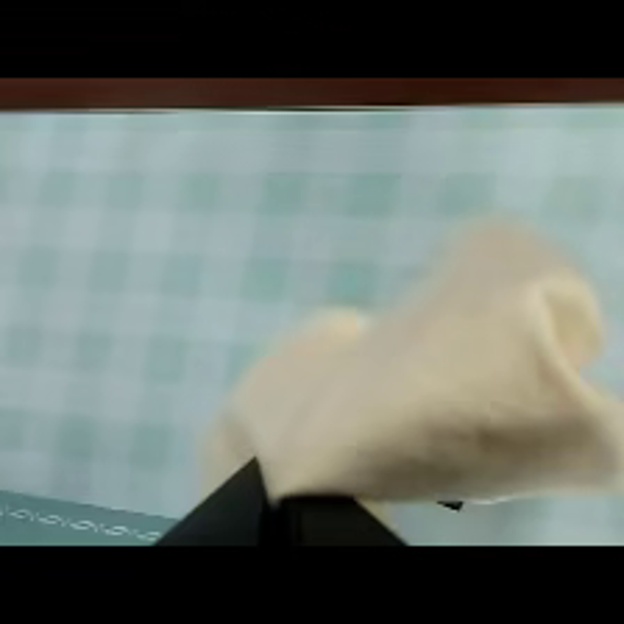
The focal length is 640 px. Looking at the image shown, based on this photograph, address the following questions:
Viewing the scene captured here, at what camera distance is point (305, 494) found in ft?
0.531

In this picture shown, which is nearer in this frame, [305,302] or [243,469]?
[243,469]

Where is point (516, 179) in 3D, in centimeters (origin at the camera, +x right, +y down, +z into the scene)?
(19.9, -13.5, 51.8)

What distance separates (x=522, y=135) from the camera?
1.719 ft

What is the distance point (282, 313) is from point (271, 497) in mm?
398

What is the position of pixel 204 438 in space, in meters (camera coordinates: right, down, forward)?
(-0.059, 0.082, 0.571)

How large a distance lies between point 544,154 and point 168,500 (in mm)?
432

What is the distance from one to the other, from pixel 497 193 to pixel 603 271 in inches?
4.00

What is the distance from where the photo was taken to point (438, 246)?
1.733ft

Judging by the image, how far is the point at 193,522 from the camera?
0.142 meters

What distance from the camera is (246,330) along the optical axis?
1.863 ft

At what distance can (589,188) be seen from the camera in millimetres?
501

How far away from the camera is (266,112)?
0.594 metres

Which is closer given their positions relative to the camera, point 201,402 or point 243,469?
point 243,469

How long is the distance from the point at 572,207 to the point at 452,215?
90 millimetres

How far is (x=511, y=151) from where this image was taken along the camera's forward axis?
1.719ft

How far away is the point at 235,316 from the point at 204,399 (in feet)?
0.262

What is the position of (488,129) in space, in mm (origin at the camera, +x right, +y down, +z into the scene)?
(181, -181, 533)

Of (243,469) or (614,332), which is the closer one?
(243,469)

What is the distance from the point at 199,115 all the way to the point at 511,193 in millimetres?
299

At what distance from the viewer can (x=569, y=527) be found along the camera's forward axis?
0.481m
